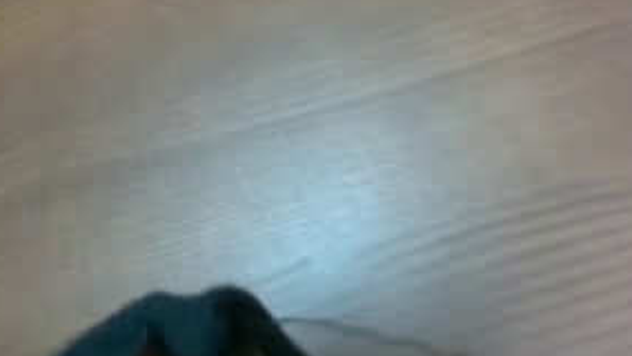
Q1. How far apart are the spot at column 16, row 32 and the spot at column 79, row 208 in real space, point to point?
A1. 13.9 cm

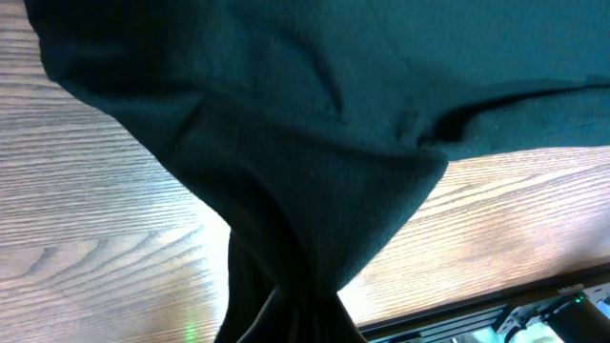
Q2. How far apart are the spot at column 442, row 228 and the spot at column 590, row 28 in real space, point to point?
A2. 18.6 cm

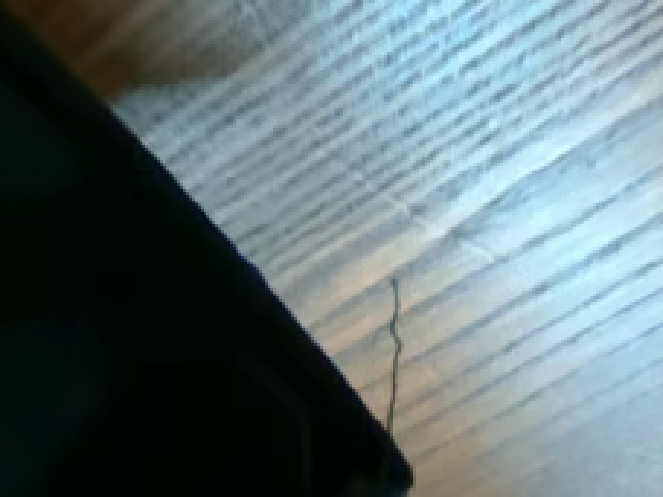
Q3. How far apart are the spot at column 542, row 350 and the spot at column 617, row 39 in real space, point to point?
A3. 6.8 cm

